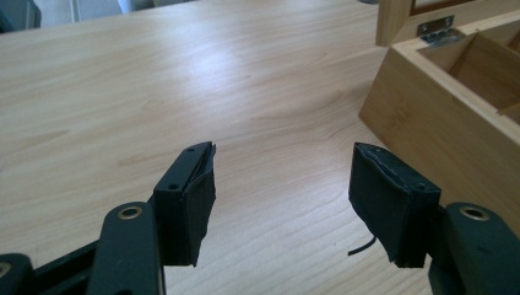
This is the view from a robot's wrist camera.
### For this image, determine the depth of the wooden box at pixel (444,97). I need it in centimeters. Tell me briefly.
Looks like 16.7 centimetres.

